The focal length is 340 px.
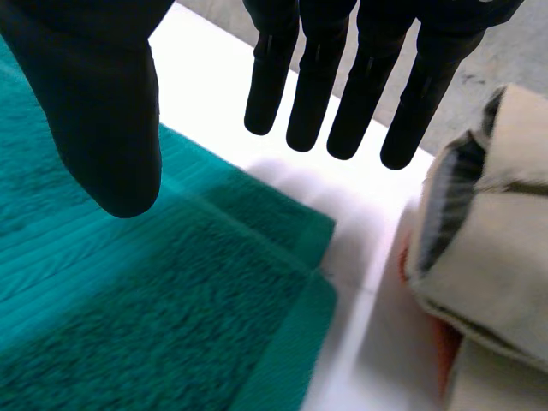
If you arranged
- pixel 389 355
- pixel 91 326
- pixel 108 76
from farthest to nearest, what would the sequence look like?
pixel 389 355 → pixel 91 326 → pixel 108 76

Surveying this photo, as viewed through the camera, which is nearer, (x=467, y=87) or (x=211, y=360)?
(x=211, y=360)

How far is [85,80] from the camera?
0.062 metres

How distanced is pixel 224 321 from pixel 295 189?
11.4cm

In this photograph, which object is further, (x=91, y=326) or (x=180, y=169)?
(x=180, y=169)

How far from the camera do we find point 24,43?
6.2 cm

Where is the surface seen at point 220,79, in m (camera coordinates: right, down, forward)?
(-0.049, -0.120, 0.328)

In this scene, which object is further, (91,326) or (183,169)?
(183,169)

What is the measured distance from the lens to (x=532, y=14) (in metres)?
0.392

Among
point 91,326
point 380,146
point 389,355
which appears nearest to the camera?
point 91,326

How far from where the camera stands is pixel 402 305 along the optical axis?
16.7cm

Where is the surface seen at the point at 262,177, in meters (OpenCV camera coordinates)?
(-0.005, -0.015, 0.209)

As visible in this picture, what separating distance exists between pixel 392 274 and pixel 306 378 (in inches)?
3.53

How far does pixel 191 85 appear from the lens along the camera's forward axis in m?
0.279

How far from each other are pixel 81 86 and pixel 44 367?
7.6 centimetres

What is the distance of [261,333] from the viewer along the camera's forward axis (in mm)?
121

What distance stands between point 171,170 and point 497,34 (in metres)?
0.450

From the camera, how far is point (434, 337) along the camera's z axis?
15.6 cm

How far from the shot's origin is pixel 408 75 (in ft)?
1.542

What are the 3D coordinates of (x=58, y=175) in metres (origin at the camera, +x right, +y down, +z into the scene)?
(-0.086, -0.011, 0.135)

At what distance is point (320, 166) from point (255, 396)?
18.6 centimetres

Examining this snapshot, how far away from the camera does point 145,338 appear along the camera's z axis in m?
0.104

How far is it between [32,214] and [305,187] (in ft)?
0.494
